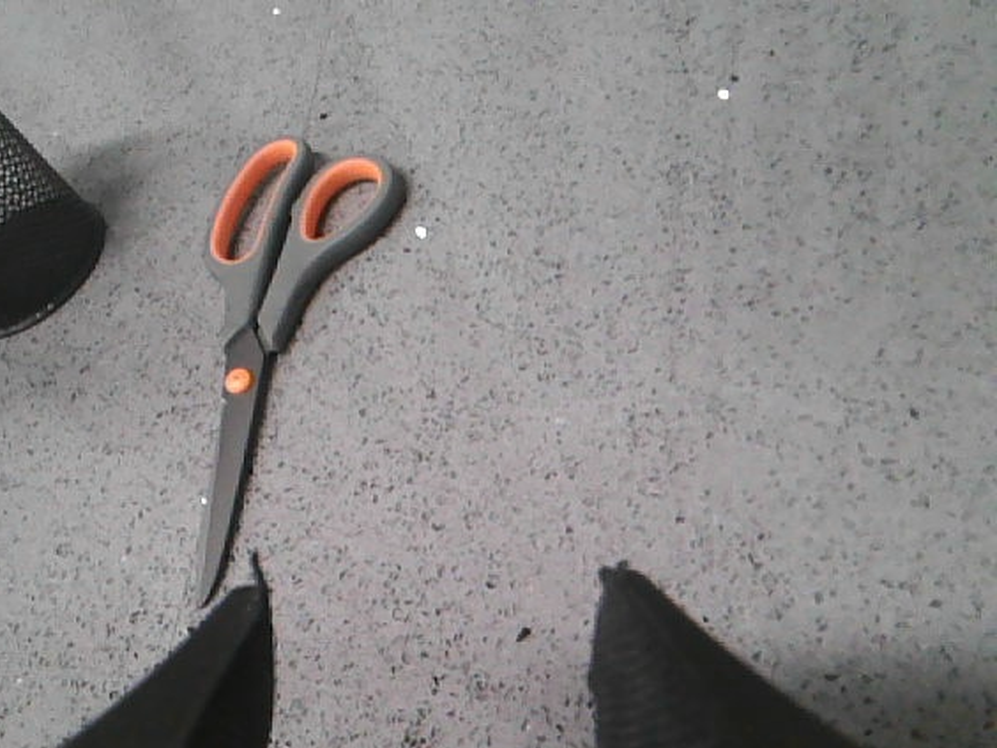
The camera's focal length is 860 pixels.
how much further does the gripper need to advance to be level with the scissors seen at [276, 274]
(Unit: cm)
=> 22.8
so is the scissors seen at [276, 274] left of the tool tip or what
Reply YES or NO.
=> YES
